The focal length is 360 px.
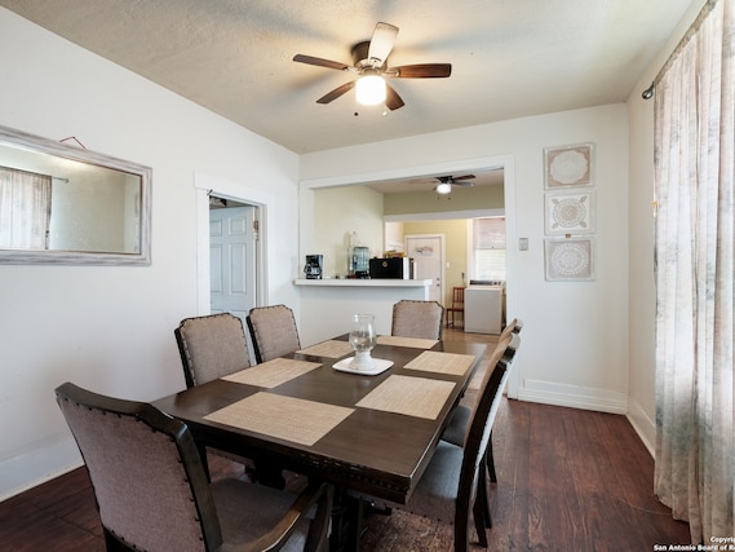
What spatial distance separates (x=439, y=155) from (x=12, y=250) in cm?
329

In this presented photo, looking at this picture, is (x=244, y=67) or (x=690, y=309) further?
(x=244, y=67)

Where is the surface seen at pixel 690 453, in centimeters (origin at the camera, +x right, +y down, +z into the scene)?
(139, 76, 161)

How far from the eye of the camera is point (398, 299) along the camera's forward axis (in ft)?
12.5

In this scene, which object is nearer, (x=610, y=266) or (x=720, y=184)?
(x=720, y=184)

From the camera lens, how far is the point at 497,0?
5.96 ft

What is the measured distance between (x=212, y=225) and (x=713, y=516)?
13.5ft

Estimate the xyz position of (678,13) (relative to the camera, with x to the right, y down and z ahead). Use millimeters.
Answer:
(1602, -1354, 1928)

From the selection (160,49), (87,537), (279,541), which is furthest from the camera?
(160,49)

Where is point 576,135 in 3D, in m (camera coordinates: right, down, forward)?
(1.76, -1.19, 3.11)

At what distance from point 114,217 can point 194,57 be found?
3.77 feet

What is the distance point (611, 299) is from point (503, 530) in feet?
7.21

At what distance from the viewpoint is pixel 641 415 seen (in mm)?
2610

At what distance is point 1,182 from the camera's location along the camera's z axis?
1.75 meters

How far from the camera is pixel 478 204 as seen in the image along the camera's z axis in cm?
624

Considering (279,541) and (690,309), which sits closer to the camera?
(279,541)

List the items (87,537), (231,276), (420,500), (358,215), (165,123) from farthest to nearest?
(358,215)
(231,276)
(165,123)
(87,537)
(420,500)

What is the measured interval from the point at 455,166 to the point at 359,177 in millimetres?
1018

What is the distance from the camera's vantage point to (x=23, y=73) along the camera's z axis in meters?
1.84

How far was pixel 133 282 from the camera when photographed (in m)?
2.37

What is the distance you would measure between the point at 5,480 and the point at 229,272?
2.32 m

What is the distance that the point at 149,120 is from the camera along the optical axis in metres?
2.48

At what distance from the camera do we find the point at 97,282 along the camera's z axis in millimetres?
2157
